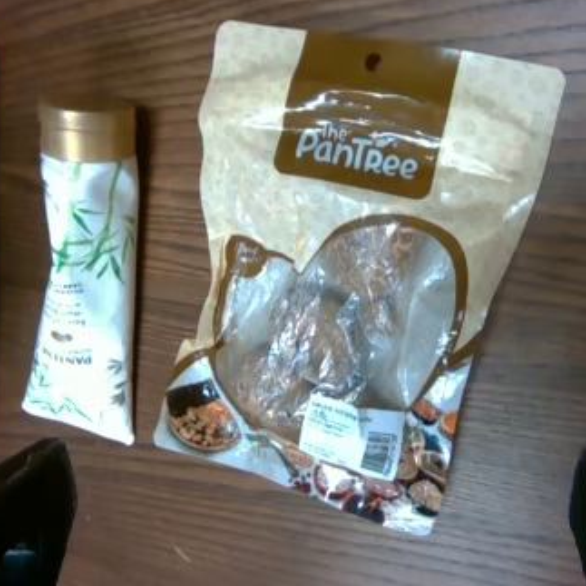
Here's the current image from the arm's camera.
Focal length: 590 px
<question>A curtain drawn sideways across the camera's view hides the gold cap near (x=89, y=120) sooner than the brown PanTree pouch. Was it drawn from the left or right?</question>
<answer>Left</answer>
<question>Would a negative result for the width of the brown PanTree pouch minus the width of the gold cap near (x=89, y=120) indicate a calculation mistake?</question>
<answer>Yes</answer>
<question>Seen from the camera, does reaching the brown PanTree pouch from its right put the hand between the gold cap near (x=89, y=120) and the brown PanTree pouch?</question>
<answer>No</answer>
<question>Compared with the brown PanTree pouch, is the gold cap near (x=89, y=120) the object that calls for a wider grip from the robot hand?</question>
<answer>No</answer>
